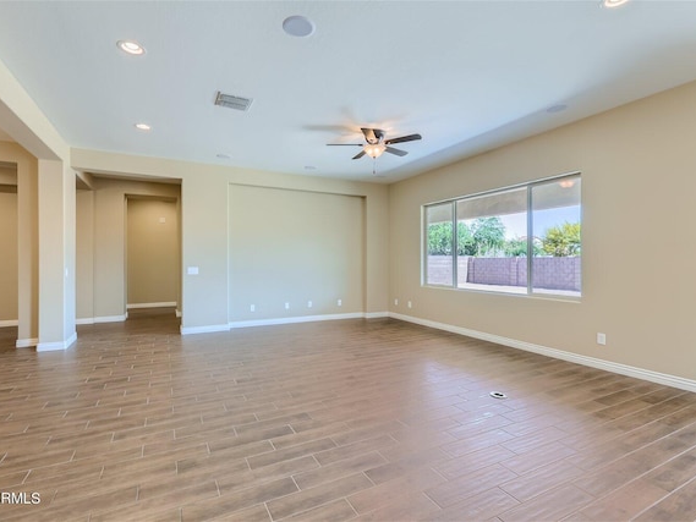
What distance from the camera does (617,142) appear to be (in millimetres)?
4009

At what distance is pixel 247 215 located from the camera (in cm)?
677

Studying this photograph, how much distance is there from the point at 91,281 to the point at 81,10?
6069 millimetres

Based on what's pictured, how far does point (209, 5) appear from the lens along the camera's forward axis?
2285mm

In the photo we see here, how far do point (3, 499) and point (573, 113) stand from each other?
19.4 ft

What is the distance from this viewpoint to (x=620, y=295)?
3980 mm

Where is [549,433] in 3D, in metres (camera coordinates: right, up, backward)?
(1.51, -1.30, -2.62)

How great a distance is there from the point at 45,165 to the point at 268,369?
4.36 meters

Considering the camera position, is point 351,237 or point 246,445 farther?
point 351,237

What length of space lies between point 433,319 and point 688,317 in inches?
147

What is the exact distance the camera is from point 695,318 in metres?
3.42

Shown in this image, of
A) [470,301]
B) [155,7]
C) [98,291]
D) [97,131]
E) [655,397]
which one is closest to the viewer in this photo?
[155,7]

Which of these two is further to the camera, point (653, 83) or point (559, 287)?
point (559, 287)

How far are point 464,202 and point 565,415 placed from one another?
4148mm

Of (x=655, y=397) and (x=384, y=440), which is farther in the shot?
(x=655, y=397)

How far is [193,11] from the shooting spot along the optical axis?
2341 millimetres

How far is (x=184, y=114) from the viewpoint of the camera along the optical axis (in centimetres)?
400

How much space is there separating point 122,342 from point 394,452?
15.9 feet

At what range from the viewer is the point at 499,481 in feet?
6.76

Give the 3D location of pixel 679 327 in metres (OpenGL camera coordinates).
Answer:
(3.31, -0.66, -3.52)

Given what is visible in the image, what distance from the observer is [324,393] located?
3406 millimetres

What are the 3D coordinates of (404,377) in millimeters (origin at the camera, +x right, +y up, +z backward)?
(627, -1303, -3872)

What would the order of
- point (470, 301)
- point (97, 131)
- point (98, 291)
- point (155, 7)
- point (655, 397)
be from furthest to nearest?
point (98, 291) → point (470, 301) → point (97, 131) → point (655, 397) → point (155, 7)
